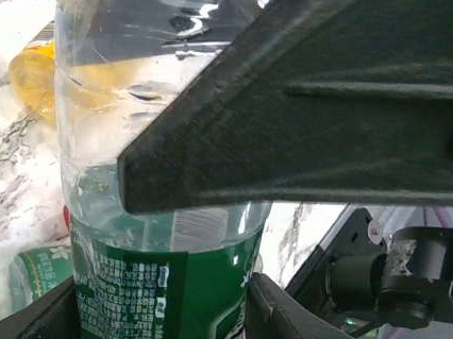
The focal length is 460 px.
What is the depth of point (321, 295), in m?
0.499
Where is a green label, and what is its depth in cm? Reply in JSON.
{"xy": [160, 299], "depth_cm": 10.5}
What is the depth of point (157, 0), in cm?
9.0
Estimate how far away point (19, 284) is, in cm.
28.7
